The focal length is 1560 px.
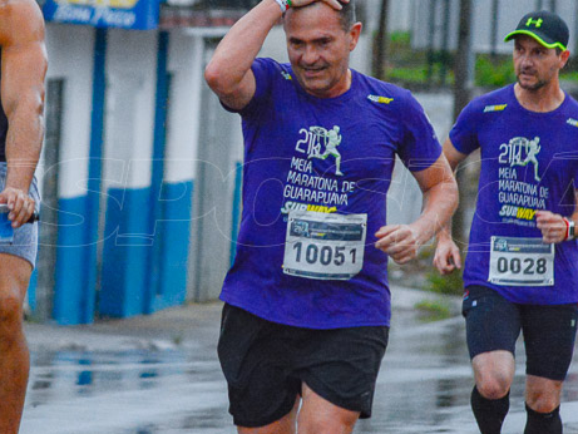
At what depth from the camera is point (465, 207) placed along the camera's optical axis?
23533mm

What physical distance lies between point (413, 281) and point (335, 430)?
17.2 meters

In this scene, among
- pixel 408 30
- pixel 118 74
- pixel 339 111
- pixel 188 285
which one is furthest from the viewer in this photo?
pixel 408 30

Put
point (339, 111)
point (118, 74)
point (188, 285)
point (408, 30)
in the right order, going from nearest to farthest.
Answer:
point (339, 111) → point (188, 285) → point (118, 74) → point (408, 30)

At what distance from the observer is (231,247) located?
659cm

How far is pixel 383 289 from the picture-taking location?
5.08 meters

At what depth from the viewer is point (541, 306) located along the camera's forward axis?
6.47 m

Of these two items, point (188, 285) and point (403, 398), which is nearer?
point (403, 398)

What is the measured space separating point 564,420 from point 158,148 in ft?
35.4

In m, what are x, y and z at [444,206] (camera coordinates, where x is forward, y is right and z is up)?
(5.07, 0.50, 0.04)

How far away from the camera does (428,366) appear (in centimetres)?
1335

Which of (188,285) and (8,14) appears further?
(188,285)

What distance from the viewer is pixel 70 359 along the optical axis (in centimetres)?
1304

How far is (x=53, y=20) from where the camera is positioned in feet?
51.3

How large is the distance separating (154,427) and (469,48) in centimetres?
1460

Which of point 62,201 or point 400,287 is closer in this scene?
point 62,201

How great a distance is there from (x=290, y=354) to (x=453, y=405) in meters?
5.52

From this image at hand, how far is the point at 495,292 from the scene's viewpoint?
21.3ft

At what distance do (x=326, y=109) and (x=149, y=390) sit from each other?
6153mm

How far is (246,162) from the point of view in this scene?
509cm

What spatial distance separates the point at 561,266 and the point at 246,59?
2.21m

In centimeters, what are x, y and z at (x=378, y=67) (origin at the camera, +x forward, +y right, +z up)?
(3254, 185, 312)

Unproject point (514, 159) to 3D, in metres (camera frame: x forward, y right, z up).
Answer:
(6.54, 0.94, 0.24)
